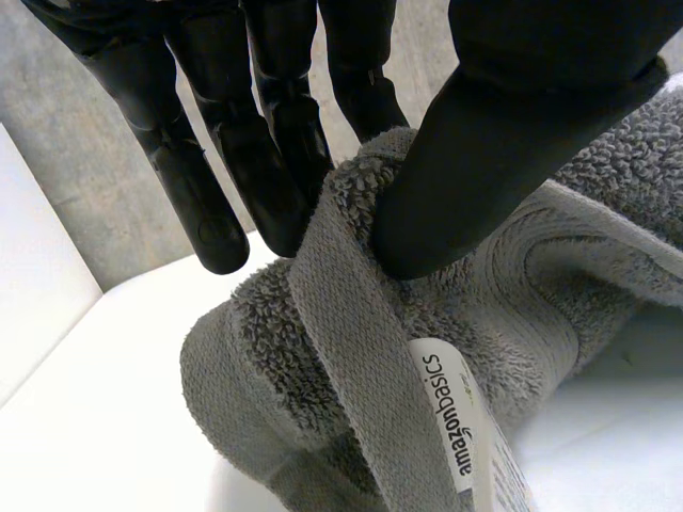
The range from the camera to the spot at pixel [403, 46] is 61.7 centimetres.
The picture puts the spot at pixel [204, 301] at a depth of 47.9 centimetres.
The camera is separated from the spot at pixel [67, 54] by 53.9 centimetres.
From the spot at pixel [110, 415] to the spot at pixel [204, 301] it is 16.2 centimetres.
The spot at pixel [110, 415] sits 34.1 centimetres from the camera.
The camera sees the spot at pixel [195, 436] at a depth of 30.3 centimetres.
